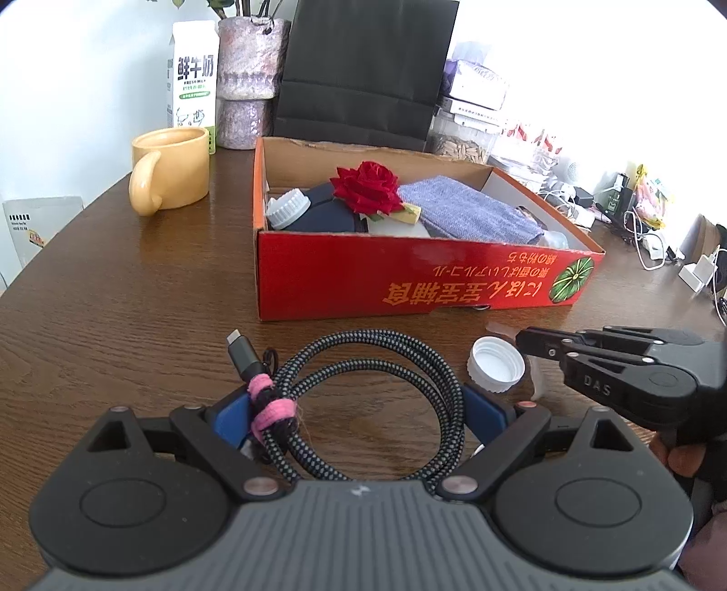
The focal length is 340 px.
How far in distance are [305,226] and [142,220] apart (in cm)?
20.1

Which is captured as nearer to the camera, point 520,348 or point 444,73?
point 520,348

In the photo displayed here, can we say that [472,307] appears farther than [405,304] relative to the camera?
Yes

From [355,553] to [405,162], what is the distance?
419 millimetres

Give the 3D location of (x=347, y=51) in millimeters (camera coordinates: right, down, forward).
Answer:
(-21, -402, 432)

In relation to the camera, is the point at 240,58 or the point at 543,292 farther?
the point at 240,58

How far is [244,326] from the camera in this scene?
223mm

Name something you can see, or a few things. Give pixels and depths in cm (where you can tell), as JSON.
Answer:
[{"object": "white-capped bottle", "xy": [291, 209], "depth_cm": 27.6}, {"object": "milk carton", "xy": [191, 77], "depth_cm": 38.3}, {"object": "white bottle cap", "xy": [495, 368], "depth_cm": 22.2}, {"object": "purple cloth", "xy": [464, 214], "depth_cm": 30.4}, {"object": "coiled braided cable", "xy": [364, 364]}, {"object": "vase", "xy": [248, 82], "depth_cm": 44.0}]

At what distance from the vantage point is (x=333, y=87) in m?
0.469

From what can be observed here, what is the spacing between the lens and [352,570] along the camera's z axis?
39mm

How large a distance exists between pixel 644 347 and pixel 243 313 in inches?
11.14

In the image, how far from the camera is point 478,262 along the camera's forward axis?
23.8 cm

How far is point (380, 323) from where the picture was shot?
248 millimetres

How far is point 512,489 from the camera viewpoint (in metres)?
0.054

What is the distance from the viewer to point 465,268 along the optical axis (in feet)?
0.784

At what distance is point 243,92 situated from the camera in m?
0.446

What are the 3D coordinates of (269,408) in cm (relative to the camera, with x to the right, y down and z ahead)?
(-3.5, 3.9, 12.1)

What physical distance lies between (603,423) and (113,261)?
0.350 meters
